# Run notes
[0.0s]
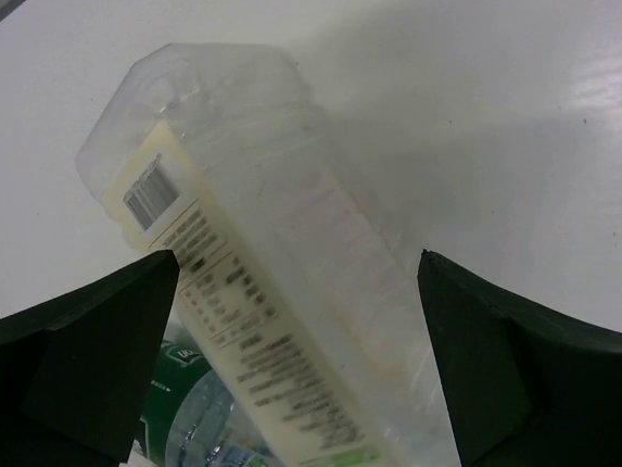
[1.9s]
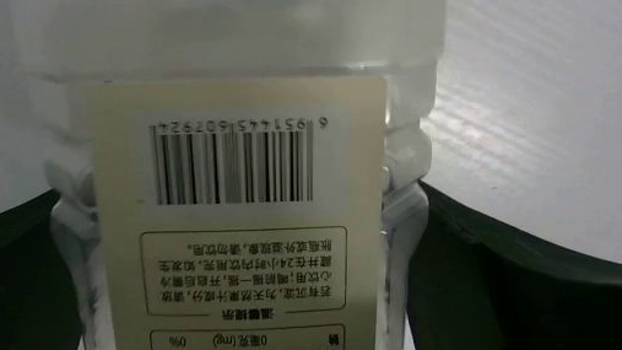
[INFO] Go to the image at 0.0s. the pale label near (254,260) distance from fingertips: 1.6 cm
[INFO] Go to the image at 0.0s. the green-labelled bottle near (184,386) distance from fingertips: 13.8 cm
